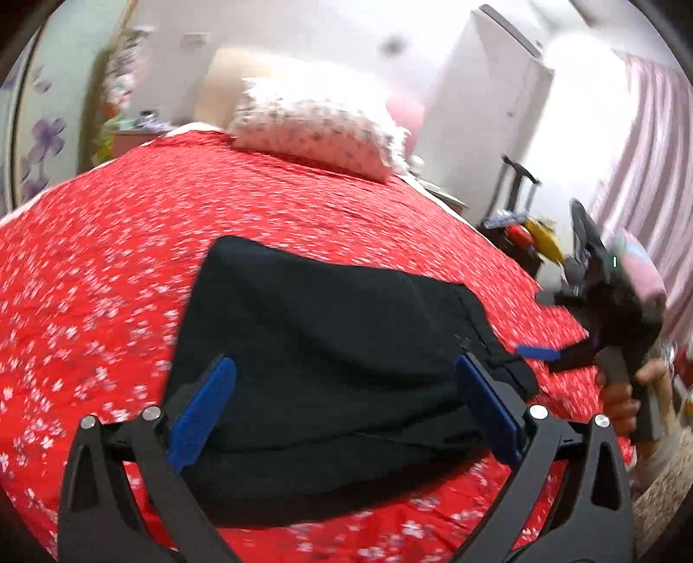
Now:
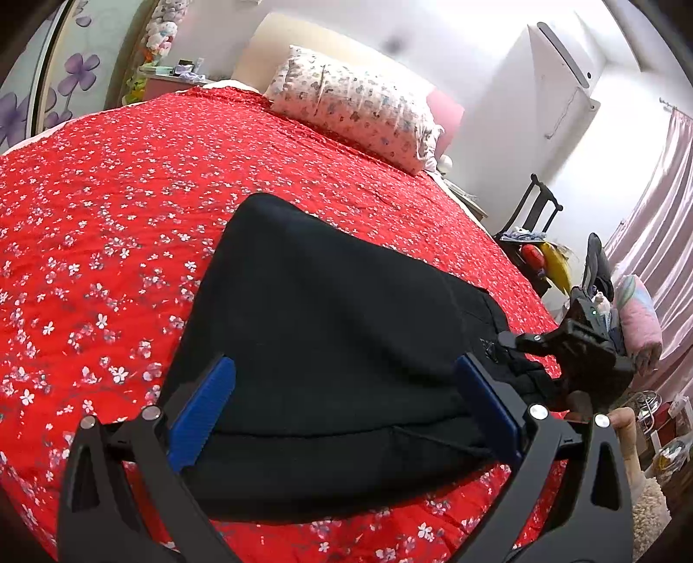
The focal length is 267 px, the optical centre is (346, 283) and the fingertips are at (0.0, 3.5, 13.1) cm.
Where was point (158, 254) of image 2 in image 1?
[142, 308]
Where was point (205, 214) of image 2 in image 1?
[178, 264]
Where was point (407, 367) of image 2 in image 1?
[382, 373]
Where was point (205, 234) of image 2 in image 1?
[181, 282]
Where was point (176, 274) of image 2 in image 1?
[159, 324]
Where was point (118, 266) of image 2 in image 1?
[108, 324]
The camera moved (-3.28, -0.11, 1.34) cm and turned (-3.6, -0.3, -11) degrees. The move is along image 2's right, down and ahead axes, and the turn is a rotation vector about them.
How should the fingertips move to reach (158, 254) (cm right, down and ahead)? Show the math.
In image 1: (142, 308)
Lens distortion: too large to triangulate
Depth ≈ 18.4 cm
Right of the camera ≈ -15.8 cm
Down from the camera ≈ -2.4 cm
Offset = (right, down, depth) - fingertips = (-15.8, -2.4, 18.4) - (0.0, 3.5, 13.1) = (-15.8, -5.9, 5.3) cm
Is that point where the fingertips would close? no
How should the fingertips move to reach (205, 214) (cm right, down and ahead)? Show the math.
In image 1: (178, 264)
Lens distortion: too large to triangulate
Depth ≈ 25.5 cm
Right of the camera ≈ -15.4 cm
Down from the camera ≈ -7.5 cm
Offset = (right, down, depth) - fingertips = (-15.4, -7.5, 25.5) - (0.0, 3.5, 13.1) = (-15.4, -11.0, 12.4) cm
Is that point where the fingertips would close? no
